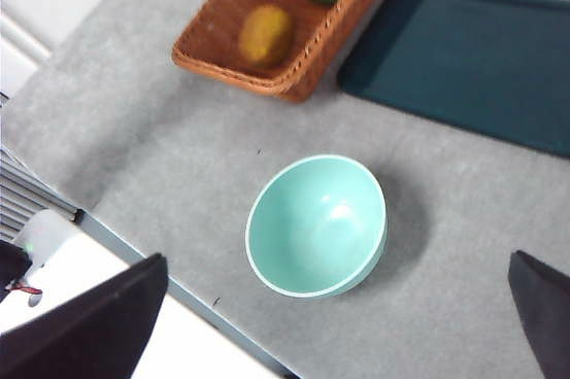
<question>Which has the shorter real-world length, the plate located at column 499, row 65 or the golden fruit?</question>
<answer>The golden fruit.</answer>
<question>Measured against the plate located at column 499, row 65, does the bowl located at column 315, row 224 sit left or right in the frame?</question>
<answer>Left.</answer>
<question>To get to the plate located at column 499, row 65 in this view, which way must the golden fruit slide, left or right?</question>
<answer>Right.</answer>
